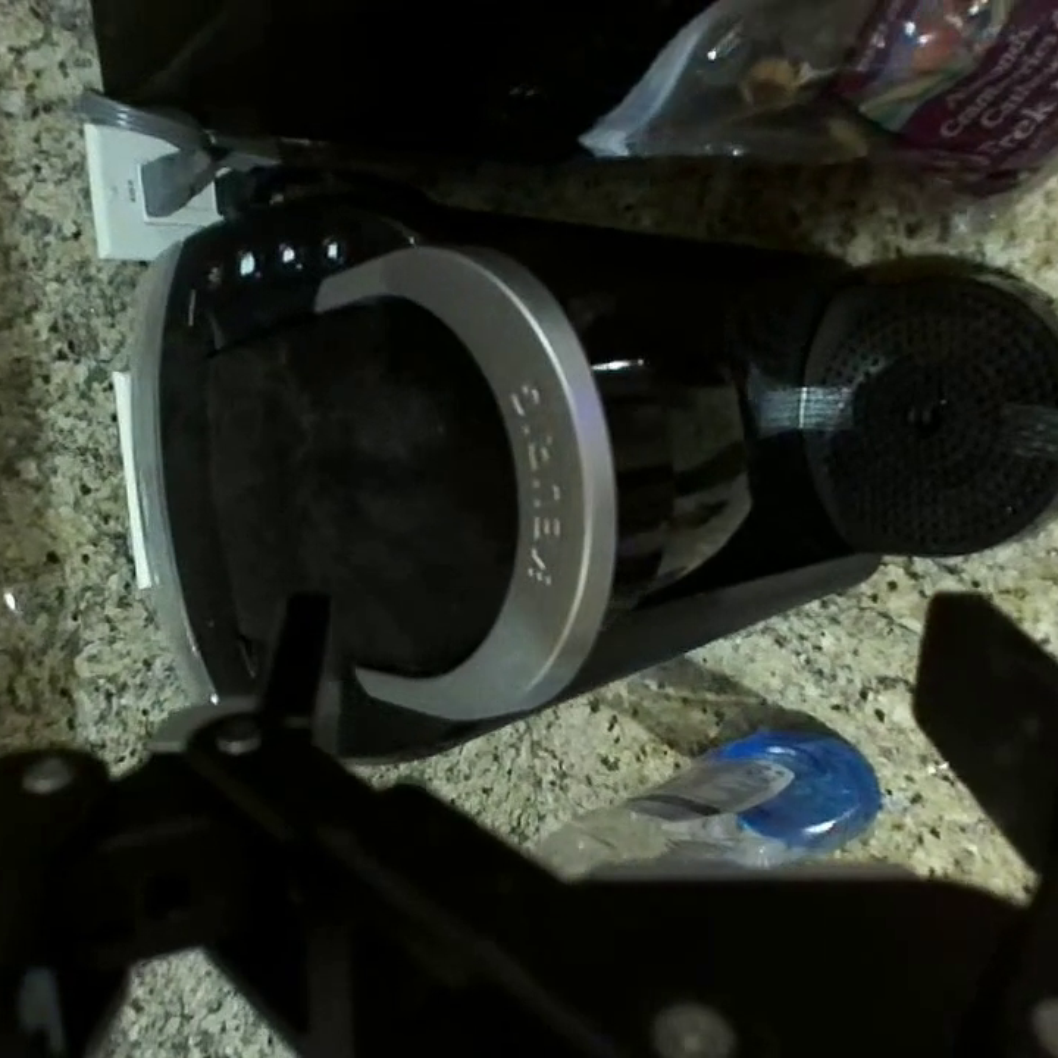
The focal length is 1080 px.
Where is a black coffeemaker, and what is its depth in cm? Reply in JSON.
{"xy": [573, 438], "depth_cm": 24.6}
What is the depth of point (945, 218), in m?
0.49
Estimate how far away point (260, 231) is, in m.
0.38
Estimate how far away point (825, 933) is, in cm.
8.9
